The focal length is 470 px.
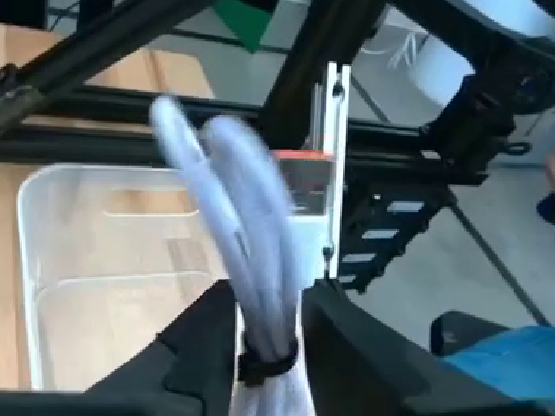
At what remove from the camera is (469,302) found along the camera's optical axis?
1670 millimetres

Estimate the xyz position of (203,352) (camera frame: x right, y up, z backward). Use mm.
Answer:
(-11, -21, -68)

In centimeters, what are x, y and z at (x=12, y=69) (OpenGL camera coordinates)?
(-15.2, 8.0, -25.8)

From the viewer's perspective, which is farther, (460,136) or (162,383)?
(460,136)

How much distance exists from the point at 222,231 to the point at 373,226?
1.394 feet

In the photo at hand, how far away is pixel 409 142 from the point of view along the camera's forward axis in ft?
1.731

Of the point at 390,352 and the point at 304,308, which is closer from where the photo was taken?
the point at 390,352

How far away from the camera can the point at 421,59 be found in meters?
2.786

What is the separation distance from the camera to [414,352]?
2.81 inches

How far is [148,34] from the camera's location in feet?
0.870

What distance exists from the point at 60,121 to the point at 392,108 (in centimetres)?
226.5

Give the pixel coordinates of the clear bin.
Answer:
(70,237)

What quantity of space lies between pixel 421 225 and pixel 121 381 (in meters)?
0.522

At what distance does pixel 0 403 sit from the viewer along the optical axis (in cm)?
3.3

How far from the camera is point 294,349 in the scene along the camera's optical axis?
0.106m

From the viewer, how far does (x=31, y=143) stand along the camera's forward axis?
0.292 m

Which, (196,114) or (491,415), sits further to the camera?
(196,114)

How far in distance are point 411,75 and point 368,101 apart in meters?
0.609

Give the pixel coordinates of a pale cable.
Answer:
(244, 229)
